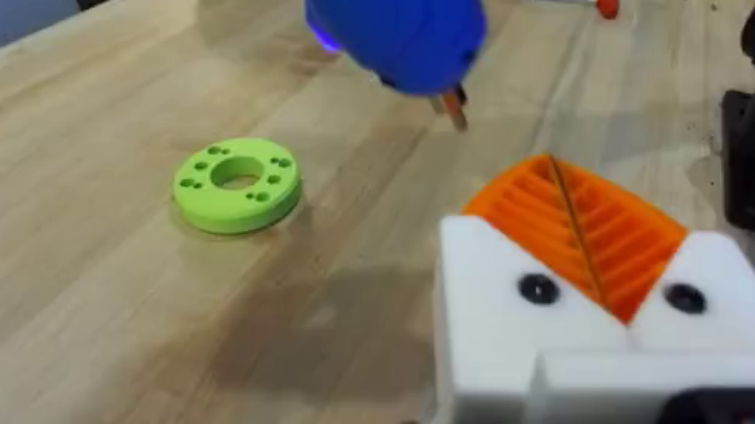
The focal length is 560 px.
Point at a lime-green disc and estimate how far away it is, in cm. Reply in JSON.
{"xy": [238, 179], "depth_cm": 42.6}
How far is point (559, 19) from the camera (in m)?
0.694
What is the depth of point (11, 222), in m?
0.386
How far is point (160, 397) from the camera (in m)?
0.293
